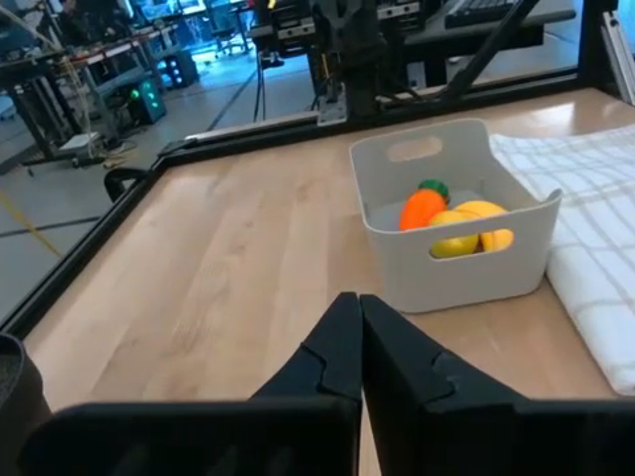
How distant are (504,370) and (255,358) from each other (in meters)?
0.176

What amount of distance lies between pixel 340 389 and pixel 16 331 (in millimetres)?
467

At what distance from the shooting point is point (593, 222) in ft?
1.148

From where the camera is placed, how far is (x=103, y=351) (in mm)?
373

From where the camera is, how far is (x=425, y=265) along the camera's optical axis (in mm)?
285

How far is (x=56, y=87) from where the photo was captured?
3.919 meters

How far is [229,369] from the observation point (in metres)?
0.324

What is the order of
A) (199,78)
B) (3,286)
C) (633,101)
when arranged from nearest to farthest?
1. (633,101)
2. (3,286)
3. (199,78)

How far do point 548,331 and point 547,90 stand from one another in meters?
0.515

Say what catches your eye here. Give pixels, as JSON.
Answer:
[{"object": "tupperware", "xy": [453, 210]}]

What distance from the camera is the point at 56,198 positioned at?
3.353m

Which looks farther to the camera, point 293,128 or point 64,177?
point 64,177

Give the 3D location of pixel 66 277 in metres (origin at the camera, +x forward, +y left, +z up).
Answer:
(0.489, 0.286, -0.045)

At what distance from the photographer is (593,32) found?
0.625 meters

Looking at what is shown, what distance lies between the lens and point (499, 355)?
28.0cm

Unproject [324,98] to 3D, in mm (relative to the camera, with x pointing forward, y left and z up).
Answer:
(831, -15, 270)

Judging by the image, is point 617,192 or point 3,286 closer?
point 617,192

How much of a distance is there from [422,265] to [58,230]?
3103 millimetres
